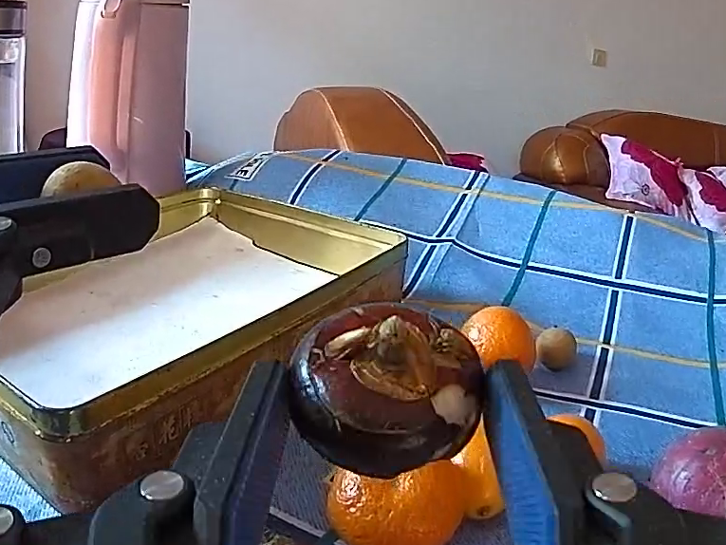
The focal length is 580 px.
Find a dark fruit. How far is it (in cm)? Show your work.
Position in the image: (383, 377)
Edges: (293, 388), (481, 393)
Size in the image = sqrt((481 - 293)^2 + (393 - 388)^2) = 188 px
True size: about 3.7 cm
Distance from the camera = focal length * true size / size in the image = 580 * 3.7 / 188 = 11.4 cm
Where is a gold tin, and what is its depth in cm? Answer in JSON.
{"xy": [78, 455], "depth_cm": 17.3}
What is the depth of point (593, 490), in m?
0.074
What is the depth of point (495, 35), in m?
2.714
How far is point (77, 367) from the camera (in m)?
0.271
